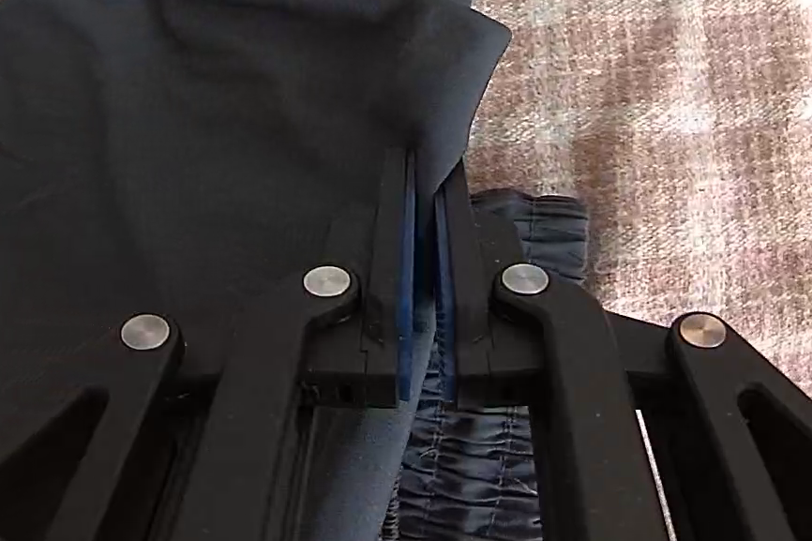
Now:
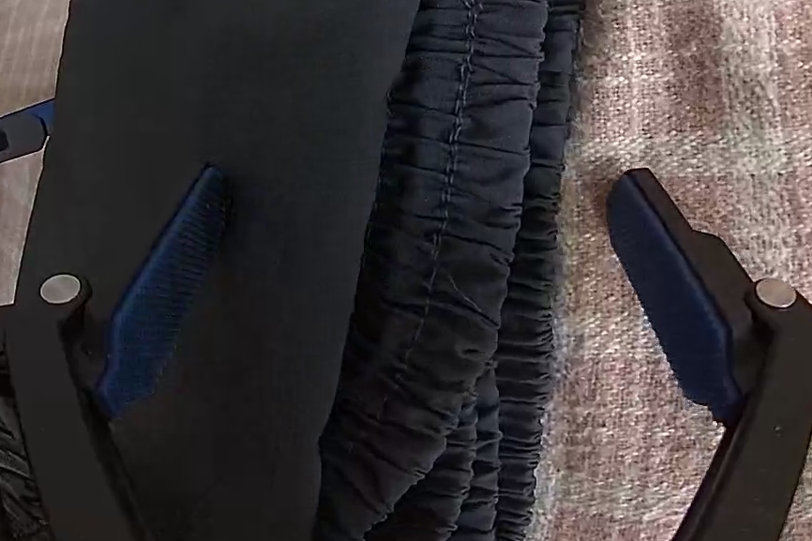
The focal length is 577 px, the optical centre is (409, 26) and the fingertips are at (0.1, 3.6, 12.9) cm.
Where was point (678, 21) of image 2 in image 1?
[657, 276]
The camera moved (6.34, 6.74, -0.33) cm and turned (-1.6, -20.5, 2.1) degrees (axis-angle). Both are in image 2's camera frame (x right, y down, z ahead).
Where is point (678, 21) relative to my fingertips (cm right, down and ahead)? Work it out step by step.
Match in image 1: (657, 276)
Lens distortion: too large to triangulate
Estimated depth ~ 12.0 cm
Right of the camera ~ 6.1 cm
Down from the camera ~ -0.1 cm
Offset = (right, down, depth) - fingertips = (6.1, -0.1, 12.0) - (0.1, 3.6, 12.9) = (6.0, -3.7, -0.9) cm
Between the fingers? no
